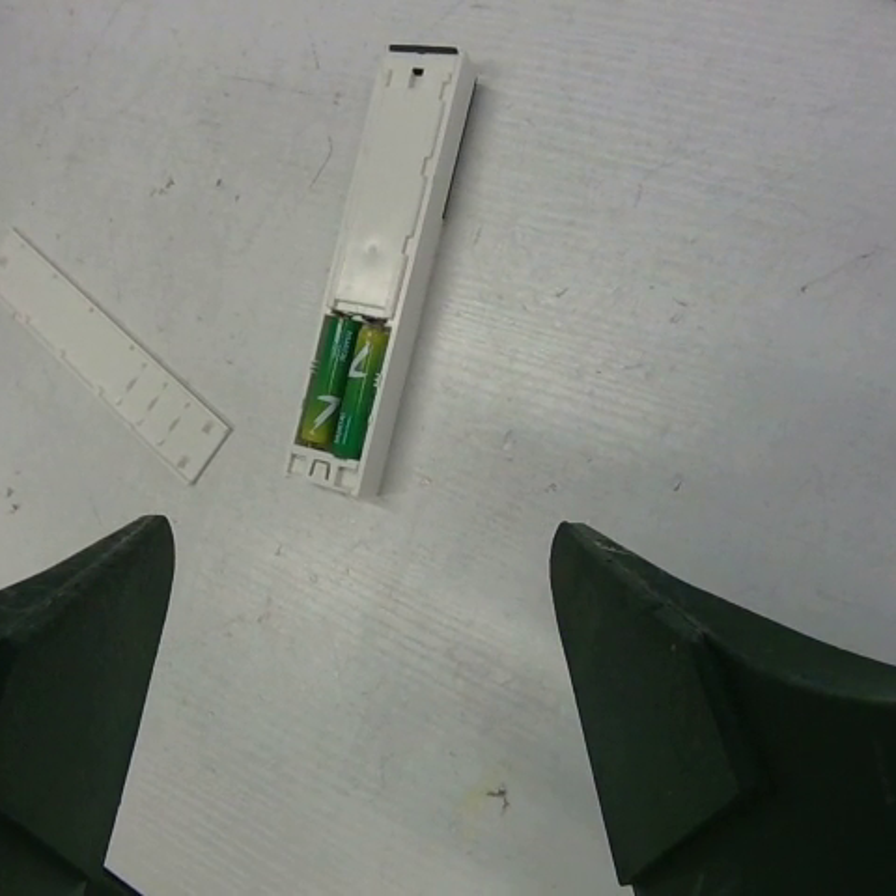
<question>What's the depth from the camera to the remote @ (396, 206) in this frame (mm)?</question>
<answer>239 millimeters or so.</answer>
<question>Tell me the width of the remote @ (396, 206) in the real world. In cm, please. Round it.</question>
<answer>Around 3 centimeters, I'd say.</answer>
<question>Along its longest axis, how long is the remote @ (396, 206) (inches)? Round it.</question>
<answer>6 inches.</answer>
